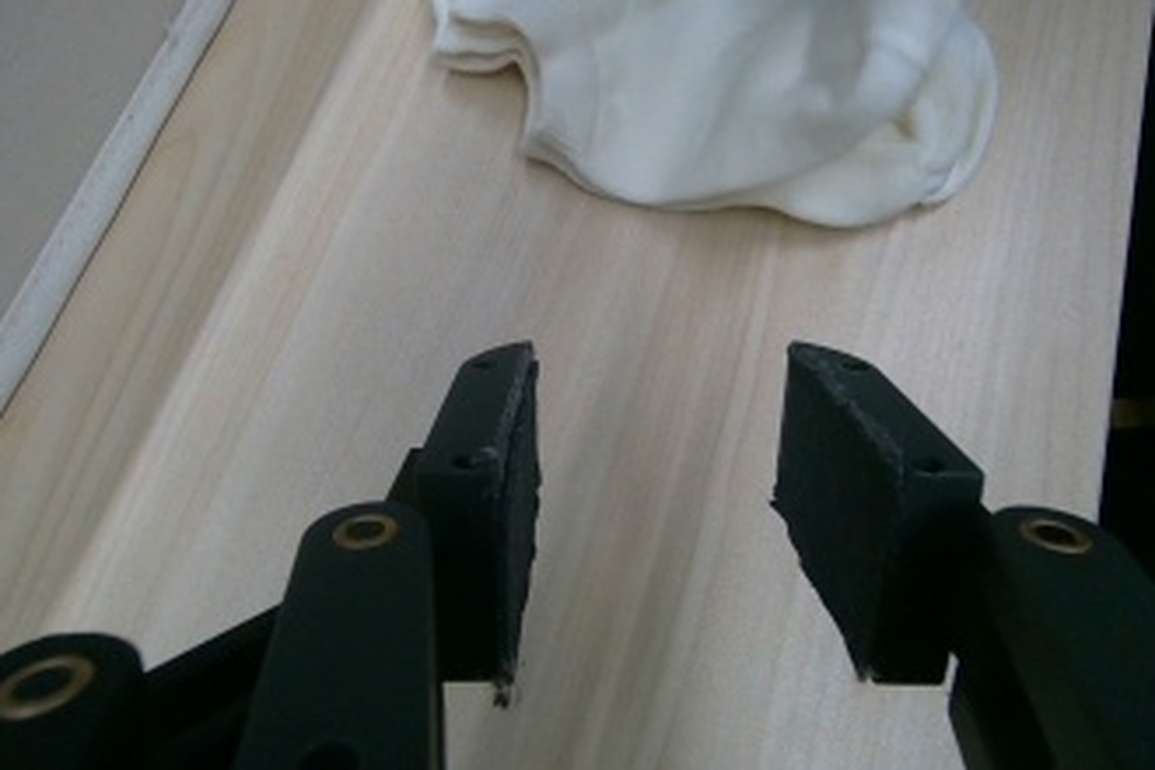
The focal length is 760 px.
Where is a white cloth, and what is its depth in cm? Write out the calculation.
Position in the image: (747, 78)
Edge pixels: (530, 80), (995, 80)
Apparent size = 995 - 530 = 465 px
Real size ~ 12.3 cm
Depth = focal length * real size / apparent size = 760 * 12.3 / 465 = 20.1 cm
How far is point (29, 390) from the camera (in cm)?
17.7
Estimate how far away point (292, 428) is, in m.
0.17
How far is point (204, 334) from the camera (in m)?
0.18
